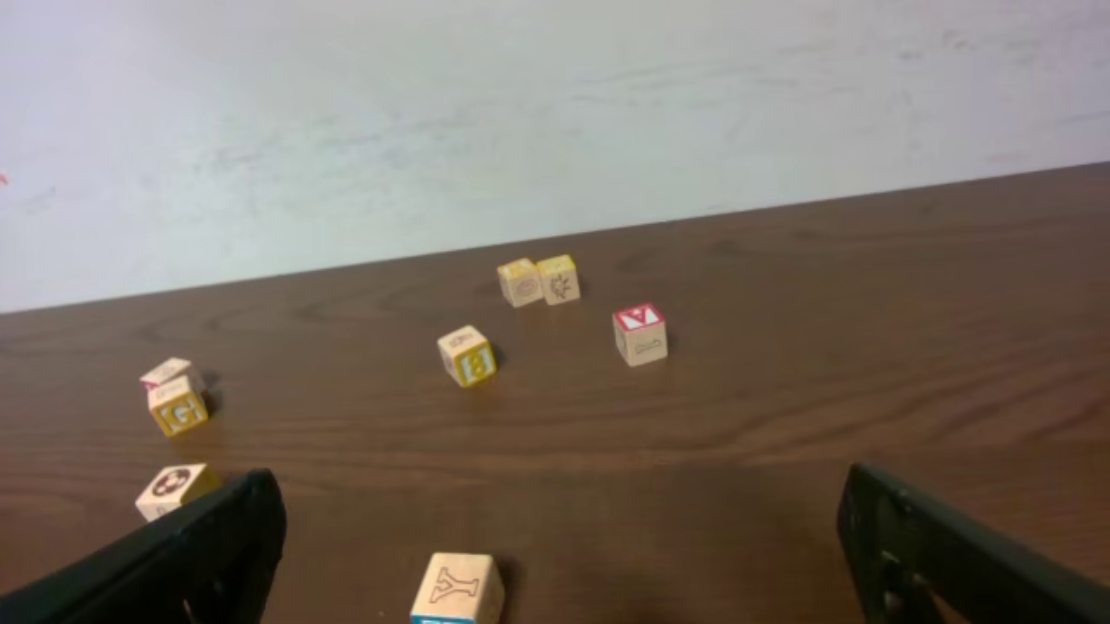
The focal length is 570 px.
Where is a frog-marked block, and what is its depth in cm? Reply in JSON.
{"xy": [463, 345], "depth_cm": 39.9}
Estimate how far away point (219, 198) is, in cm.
61.7
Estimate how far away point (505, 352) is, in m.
0.44
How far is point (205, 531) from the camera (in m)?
0.08
